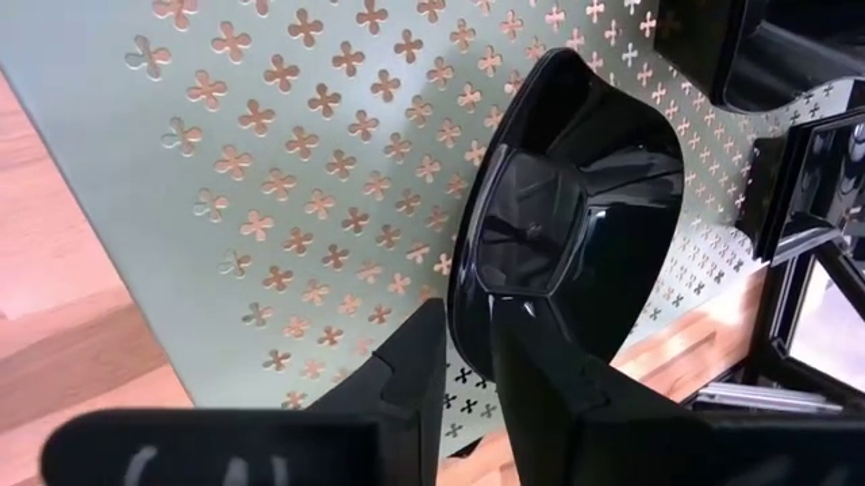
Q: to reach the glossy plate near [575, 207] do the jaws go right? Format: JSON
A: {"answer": true}
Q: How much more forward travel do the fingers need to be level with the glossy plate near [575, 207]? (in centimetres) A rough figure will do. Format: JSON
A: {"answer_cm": 4}
